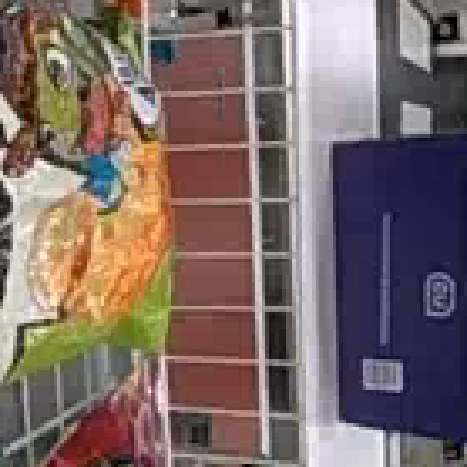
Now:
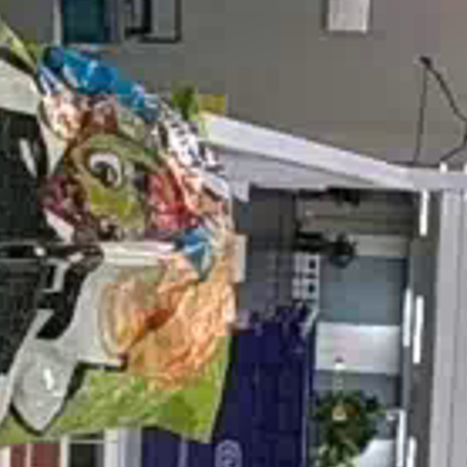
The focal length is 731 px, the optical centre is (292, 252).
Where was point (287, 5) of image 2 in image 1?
out of view
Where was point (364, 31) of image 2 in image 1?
out of view
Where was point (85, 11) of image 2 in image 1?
out of view
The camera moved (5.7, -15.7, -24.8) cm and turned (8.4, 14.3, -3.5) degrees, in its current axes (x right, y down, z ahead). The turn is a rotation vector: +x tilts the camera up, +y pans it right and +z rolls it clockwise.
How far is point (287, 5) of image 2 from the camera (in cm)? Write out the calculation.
Match in image 1: out of view, so can't triangulate
Depth by eye ≈ 224.3 cm
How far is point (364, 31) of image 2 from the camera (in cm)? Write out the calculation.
Match in image 1: out of view, so can't triangulate
Depth by eye ≈ 222.4 cm
